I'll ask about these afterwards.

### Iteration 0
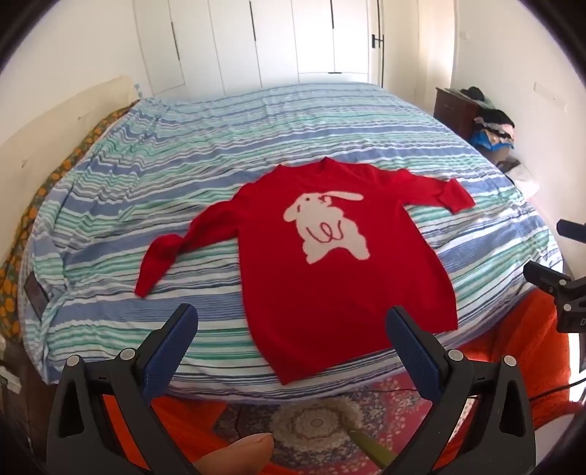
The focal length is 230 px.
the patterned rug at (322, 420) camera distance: 55.8 cm.
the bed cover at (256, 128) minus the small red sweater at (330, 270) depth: 48.8 cm.
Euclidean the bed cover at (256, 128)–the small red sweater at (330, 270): 74.8 cm.
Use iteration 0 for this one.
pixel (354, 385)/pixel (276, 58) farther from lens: Pixel (276, 58).
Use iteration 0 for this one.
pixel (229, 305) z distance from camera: 35.0 cm.

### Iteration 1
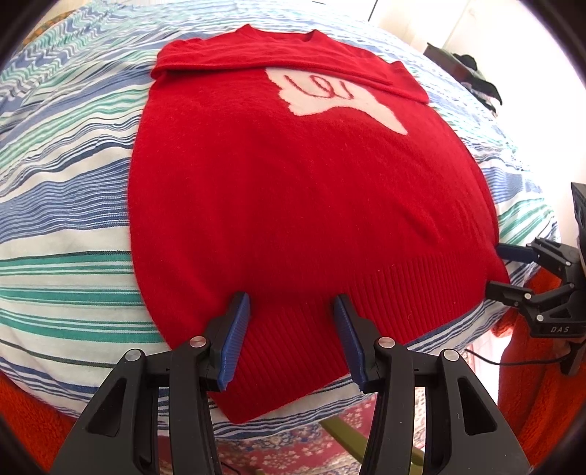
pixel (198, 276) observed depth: 10.0 cm.
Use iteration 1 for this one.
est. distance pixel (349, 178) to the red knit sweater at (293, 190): 3.8 cm.
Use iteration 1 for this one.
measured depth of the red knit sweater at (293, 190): 12.3 cm.

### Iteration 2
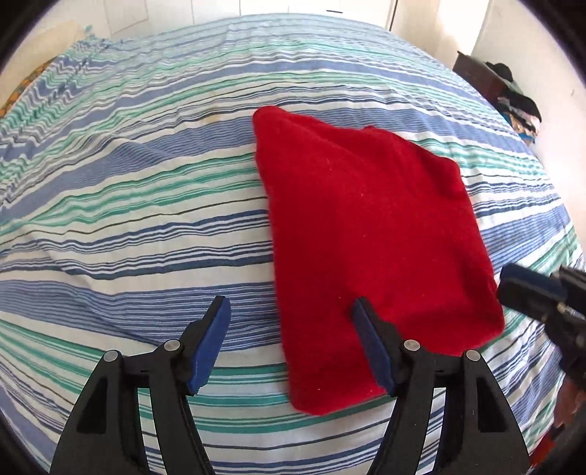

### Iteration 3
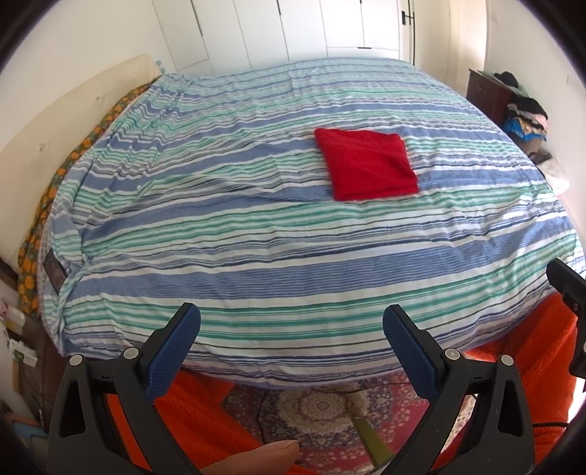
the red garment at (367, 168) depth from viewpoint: 45.0 cm.
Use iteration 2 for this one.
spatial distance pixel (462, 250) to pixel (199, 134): 28.5 cm.
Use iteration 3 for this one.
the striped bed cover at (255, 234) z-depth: 40.8 cm.
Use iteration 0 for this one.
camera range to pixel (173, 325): 8.8 cm.
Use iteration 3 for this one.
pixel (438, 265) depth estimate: 30.5 cm.
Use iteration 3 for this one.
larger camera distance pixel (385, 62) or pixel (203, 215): Pixel (385, 62).
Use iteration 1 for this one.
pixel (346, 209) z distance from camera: 12.5 cm.
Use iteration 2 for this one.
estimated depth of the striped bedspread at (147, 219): 17.0 cm.
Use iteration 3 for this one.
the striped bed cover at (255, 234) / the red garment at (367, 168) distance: 27.4 cm.
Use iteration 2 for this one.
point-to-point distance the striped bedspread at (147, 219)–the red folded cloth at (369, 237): 18.1 cm.
